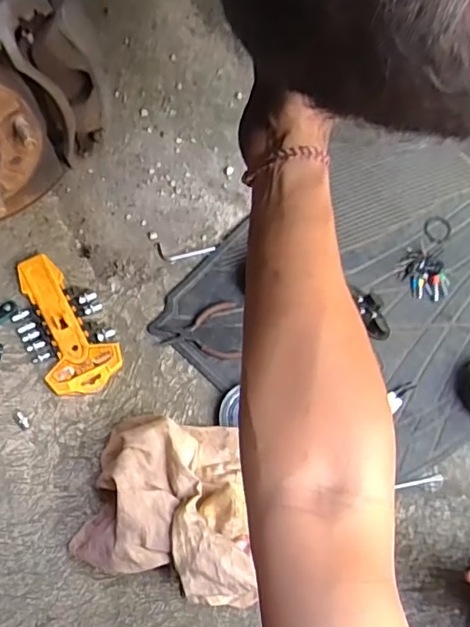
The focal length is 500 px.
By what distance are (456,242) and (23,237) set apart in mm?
667

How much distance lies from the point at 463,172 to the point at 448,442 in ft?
1.458

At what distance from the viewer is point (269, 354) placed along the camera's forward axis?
1.115ft

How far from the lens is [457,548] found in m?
0.680

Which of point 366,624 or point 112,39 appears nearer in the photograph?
point 366,624

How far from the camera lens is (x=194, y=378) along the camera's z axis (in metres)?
0.722

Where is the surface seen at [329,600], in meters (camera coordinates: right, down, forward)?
(0.047, 0.141, 0.233)

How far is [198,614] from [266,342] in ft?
1.421

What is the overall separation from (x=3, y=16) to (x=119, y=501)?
44.2cm

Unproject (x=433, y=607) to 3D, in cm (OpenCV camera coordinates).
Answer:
(25.7, 38.4, 63.5)

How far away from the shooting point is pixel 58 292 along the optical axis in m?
0.725

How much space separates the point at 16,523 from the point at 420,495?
55.7cm

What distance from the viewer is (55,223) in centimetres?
78.4

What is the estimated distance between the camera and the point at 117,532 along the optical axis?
51.5cm

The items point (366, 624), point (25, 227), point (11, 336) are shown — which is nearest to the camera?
point (366, 624)

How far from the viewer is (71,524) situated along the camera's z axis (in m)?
0.610

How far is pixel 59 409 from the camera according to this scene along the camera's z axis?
672 mm

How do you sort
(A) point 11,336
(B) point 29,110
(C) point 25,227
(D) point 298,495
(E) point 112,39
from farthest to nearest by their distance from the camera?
(E) point 112,39, (C) point 25,227, (A) point 11,336, (B) point 29,110, (D) point 298,495

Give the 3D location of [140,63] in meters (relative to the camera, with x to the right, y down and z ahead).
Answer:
(-0.168, -0.405, 0.922)

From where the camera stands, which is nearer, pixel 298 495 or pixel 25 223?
pixel 298 495

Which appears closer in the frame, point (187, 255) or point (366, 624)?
point (366, 624)

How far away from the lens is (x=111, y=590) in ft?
1.907

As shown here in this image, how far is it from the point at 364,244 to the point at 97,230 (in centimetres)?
41.7
